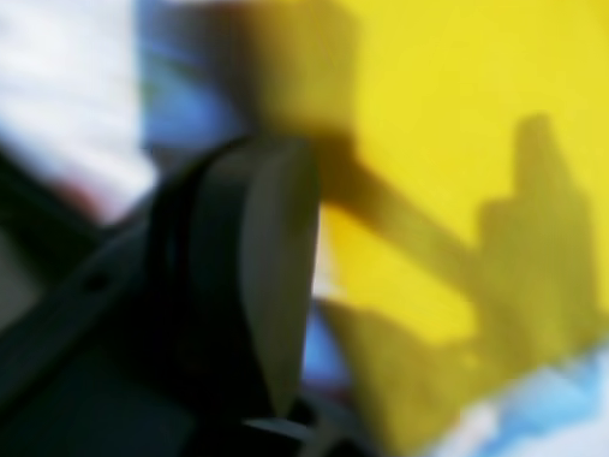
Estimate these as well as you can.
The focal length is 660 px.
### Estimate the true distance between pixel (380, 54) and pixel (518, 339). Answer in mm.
Roughly 74 mm.

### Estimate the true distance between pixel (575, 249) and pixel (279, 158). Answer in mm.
Roughly 91 mm.

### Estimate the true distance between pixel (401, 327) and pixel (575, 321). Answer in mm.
Roughly 46 mm.

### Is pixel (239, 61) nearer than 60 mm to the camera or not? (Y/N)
N

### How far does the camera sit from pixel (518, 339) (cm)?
Approximately 15.2 cm.

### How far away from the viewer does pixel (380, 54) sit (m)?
Roughly 0.132 m from the viewpoint.

